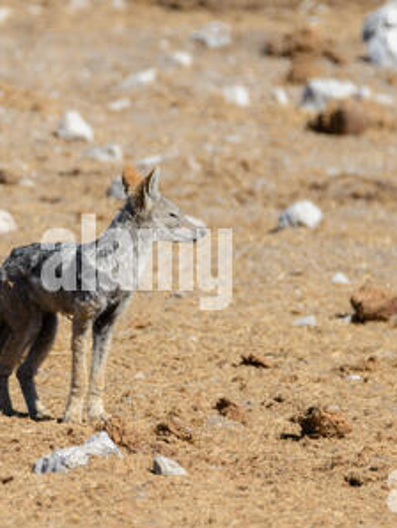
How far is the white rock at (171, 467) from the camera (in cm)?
676.4
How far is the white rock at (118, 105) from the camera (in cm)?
1885.2
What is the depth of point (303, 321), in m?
11.00
